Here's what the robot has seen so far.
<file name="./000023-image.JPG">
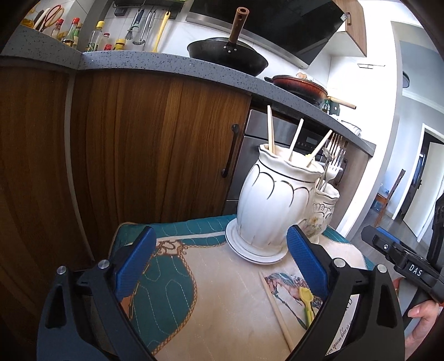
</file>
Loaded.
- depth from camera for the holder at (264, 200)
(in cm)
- 17.9 cm
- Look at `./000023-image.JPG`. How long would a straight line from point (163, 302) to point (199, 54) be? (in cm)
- 74.0 cm
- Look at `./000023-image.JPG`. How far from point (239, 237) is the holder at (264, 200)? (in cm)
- 7.8 cm
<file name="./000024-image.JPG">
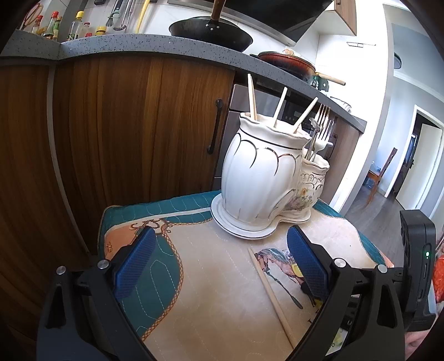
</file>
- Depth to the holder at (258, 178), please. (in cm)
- 16.8 cm
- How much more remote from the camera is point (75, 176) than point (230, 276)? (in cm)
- 16.7 cm
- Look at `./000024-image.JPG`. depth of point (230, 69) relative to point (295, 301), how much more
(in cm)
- 22.6 cm
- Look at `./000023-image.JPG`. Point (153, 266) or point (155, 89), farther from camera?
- point (155, 89)
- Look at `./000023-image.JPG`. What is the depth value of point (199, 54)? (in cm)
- 53.0 cm
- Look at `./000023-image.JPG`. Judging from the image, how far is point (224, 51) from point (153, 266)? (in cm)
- 65.5 cm
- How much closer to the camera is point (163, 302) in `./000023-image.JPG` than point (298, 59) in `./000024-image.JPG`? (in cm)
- 46.4 cm
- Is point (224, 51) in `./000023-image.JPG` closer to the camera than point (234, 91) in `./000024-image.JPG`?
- no
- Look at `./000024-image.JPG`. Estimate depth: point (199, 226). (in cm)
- 22.9 cm
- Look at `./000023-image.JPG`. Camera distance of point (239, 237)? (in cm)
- 22.8 cm
